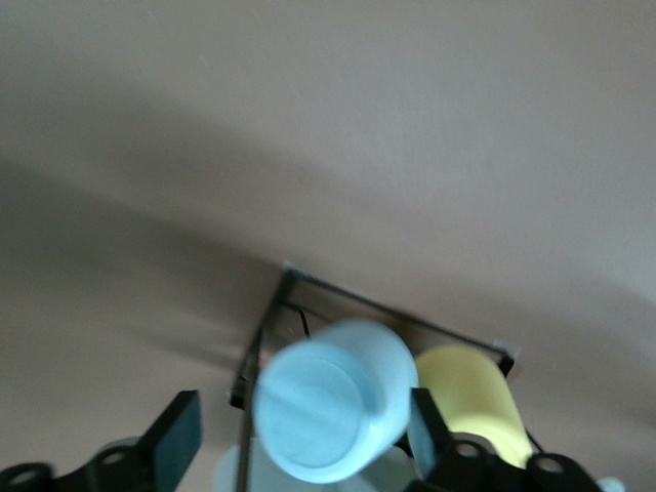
point 326,315 depth value (inches) ... 13.4
sensor-to-point 299,99 distance (inches) ... 11.2
farther one between point 152,446 and point 233,19 ... point 233,19
point 265,74 range from camera (inches) ... 10.9
camera-to-point 123,91 distance (inches) ... 10.6
viewer distance to point 275,296 (inches) ... 12.9
